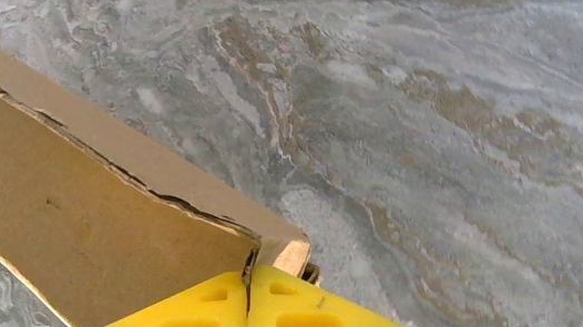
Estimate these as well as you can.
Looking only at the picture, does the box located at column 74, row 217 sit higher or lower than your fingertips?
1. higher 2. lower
1.

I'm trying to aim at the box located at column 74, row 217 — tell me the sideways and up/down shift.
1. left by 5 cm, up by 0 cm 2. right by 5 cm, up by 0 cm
1.

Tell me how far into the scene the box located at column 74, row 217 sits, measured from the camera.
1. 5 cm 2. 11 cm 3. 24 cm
2.

